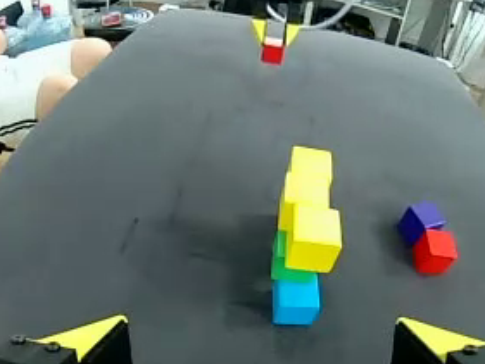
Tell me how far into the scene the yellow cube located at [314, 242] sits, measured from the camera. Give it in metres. 0.216 m
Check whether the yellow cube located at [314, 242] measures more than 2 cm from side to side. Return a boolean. true
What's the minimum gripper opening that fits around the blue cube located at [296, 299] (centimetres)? 3.4 cm
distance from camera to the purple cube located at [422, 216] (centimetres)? 32.9 cm
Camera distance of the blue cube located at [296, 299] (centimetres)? 25.1 cm
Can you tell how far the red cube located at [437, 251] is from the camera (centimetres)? 30.1 cm
